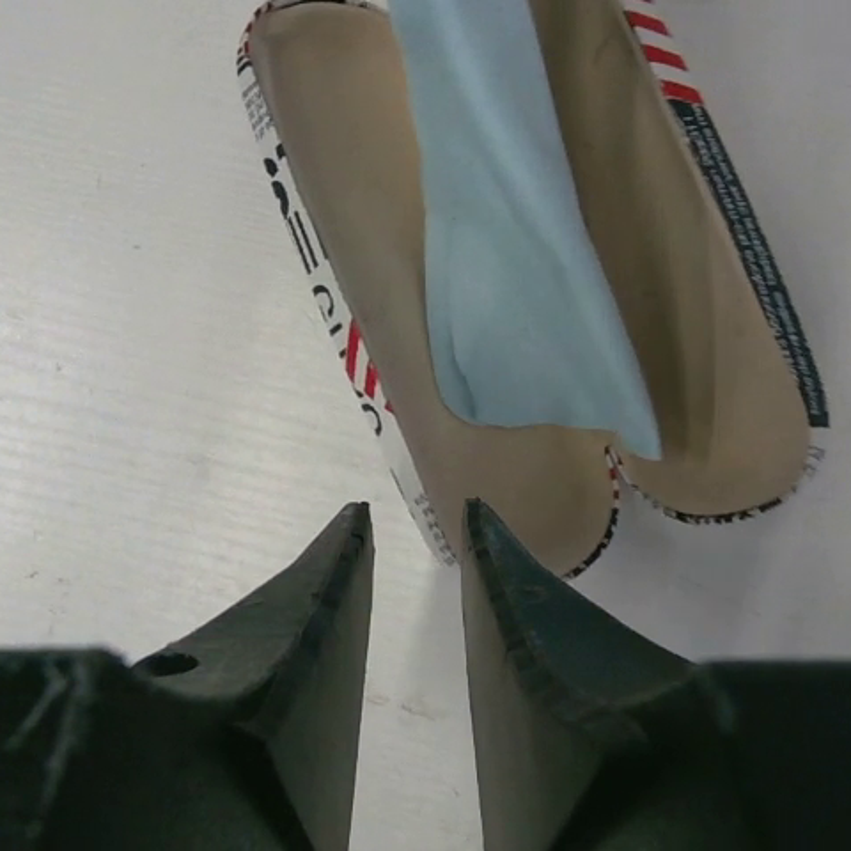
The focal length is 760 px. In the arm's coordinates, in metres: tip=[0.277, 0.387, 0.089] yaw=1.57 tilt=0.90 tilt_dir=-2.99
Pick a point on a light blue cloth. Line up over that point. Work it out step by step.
Light blue cloth: at (532, 353)
Going straight down, the gripper lands at: (429, 524)
Gap right in the picture: about 0.022 m
Gap up in the picture: about 0.041 m
Picture right, in the arm's axes = (cos(yaw), sin(yaw)) = (cos(1.57), sin(1.57)) = (0.001, 1.000)
Picture up, in the arm's axes = (-sin(yaw), cos(yaw)) = (-1.000, 0.001)
Move = gap right * picture right + gap up * picture up = 0.022 * (0.001, 1.000) + 0.041 * (-1.000, 0.001) = (-0.041, 0.022) m
New position = tip + move = (0.277, 0.387) + (-0.041, 0.022) = (0.236, 0.409) m
Distance to move = sqrt((-0.041)^2 + 0.022^2) = 0.047 m
Already lined up (within 0.02 m)? 0.047 >= 0.02, so no
